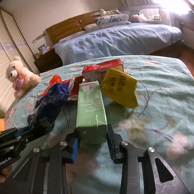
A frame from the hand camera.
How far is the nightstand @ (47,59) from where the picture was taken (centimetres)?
~177.0 centimetres
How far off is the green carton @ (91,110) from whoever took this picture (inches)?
~4.1 inches
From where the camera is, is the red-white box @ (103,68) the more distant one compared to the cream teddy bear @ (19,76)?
No
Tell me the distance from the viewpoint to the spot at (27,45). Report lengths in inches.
~60.9 inches
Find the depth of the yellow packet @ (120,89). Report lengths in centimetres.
~13.1 centimetres
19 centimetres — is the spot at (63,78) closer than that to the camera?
No
